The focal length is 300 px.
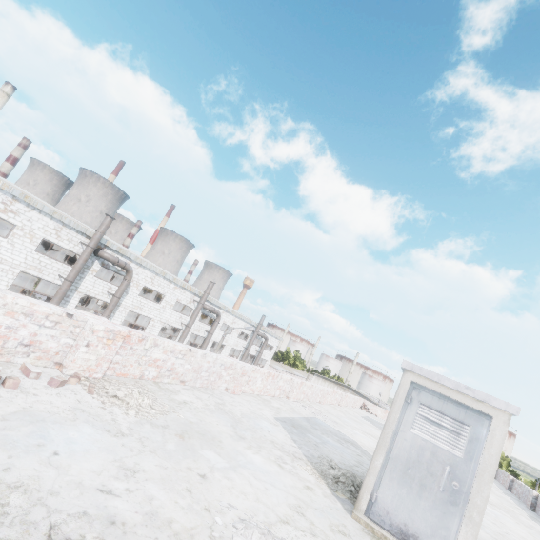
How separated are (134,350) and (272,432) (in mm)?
3352

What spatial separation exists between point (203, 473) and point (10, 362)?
2.85m

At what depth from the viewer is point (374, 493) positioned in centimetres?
422

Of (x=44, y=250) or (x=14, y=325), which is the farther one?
(x=44, y=250)

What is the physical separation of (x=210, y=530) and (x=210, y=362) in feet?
15.6

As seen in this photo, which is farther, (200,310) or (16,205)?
(200,310)

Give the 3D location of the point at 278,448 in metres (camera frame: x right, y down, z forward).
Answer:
(0.17, 3.35, 5.65)

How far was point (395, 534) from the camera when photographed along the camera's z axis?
395 cm

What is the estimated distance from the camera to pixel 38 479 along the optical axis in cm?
232

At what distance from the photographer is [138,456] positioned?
3.24 m

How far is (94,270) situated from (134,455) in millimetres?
24444

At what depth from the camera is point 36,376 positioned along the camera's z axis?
384cm

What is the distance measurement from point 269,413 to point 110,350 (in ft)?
15.5

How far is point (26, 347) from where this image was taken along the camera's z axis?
4.06 metres

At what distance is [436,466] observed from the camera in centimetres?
406

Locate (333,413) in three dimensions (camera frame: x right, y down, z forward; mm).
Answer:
(3005, 6787, 14132)

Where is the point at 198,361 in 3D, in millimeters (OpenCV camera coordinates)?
(-1624, 2112, 6962)

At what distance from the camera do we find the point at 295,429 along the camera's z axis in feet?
25.3

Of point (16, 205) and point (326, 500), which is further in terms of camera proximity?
point (16, 205)

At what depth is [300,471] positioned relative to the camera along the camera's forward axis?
4.99 meters

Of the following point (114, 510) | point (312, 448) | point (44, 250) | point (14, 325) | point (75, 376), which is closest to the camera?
point (114, 510)

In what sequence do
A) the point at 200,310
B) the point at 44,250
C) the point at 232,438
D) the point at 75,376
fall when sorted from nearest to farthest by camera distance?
the point at 75,376, the point at 232,438, the point at 200,310, the point at 44,250

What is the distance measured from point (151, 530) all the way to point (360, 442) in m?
9.62
